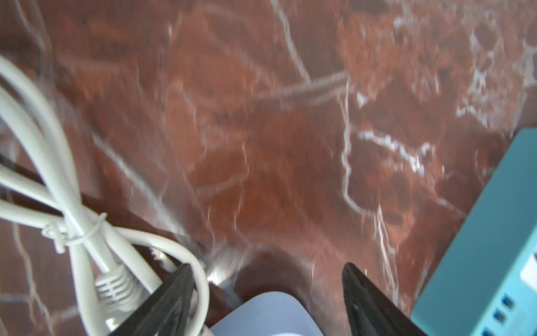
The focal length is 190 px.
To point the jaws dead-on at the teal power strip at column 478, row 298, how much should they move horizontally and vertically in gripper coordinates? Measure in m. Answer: Shift 0.129m to the right and 0.030m down.
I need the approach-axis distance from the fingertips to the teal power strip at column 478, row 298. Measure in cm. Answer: 0.6cm ahead.
